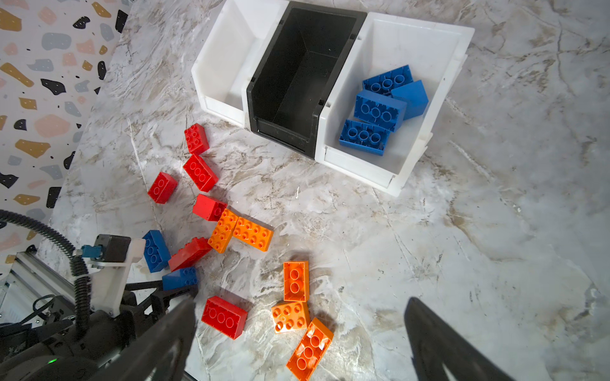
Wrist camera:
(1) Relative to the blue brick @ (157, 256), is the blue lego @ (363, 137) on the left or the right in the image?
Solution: Right.
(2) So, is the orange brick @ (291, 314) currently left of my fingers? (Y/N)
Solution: Y.
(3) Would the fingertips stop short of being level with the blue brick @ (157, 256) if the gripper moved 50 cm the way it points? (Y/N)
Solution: N.
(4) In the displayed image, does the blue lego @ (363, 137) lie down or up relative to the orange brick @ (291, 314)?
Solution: Up.
